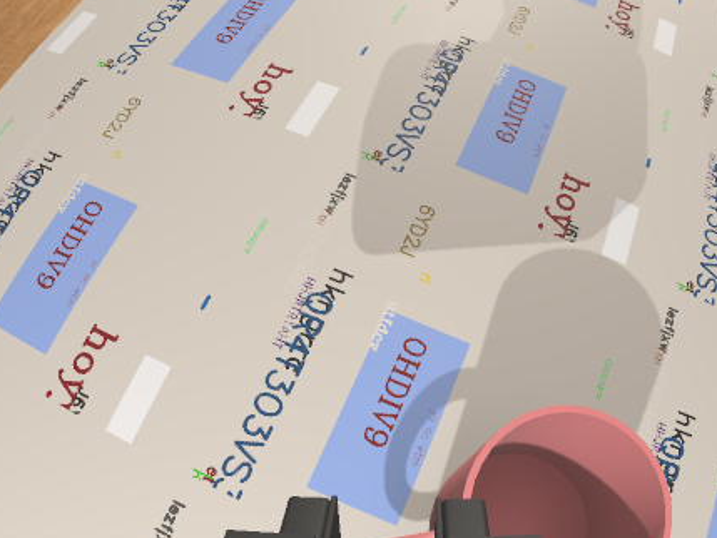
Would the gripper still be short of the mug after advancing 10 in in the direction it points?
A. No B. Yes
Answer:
A. No
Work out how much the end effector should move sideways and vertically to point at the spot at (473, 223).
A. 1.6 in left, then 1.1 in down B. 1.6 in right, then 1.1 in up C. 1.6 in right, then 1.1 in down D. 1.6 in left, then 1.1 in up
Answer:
B. 1.6 in right, then 1.1 in up
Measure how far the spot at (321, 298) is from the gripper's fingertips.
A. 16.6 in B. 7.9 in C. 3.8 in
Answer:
B. 7.9 in
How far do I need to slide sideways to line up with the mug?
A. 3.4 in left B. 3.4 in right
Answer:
B. 3.4 in right
